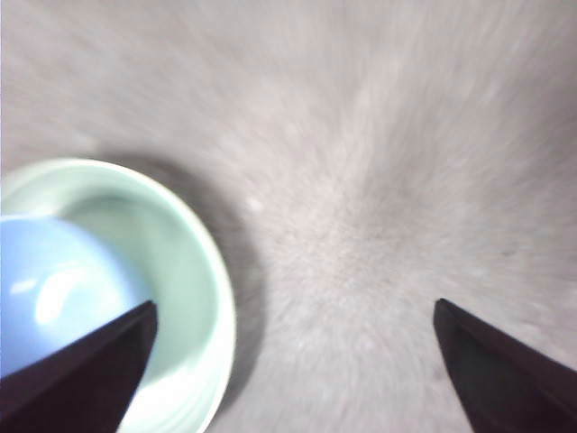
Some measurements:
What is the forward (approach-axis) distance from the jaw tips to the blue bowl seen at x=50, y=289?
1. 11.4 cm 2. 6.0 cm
1

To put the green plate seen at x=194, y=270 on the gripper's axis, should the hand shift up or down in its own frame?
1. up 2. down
2

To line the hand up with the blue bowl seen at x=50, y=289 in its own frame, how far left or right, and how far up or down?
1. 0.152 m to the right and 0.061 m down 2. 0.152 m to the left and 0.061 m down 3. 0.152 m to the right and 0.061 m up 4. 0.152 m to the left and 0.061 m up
2

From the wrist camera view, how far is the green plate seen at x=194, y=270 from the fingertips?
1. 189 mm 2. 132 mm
2

